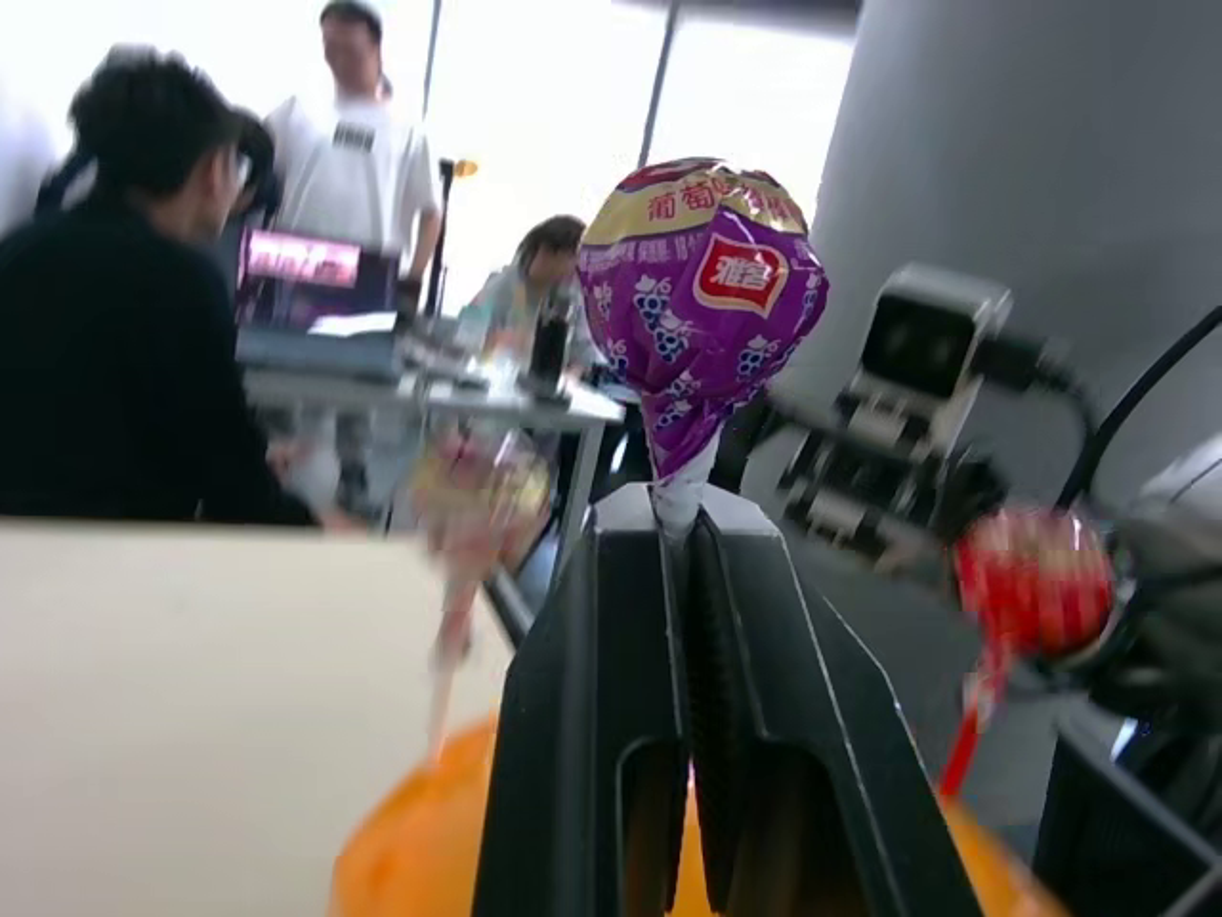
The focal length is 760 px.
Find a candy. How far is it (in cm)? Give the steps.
Position in the image: (703, 285)
Edges: (610, 370), (828, 288)
Span in the image = √((828 - 610)² + (370 - 288)²) = 233 px
Real span ≈ 2.8 cm
Depth = focal length · real span / span in the image = 760 · 2.8 / 233 = 9.1 cm
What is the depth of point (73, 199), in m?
0.942
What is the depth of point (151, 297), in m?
0.908
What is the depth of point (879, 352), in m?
0.292
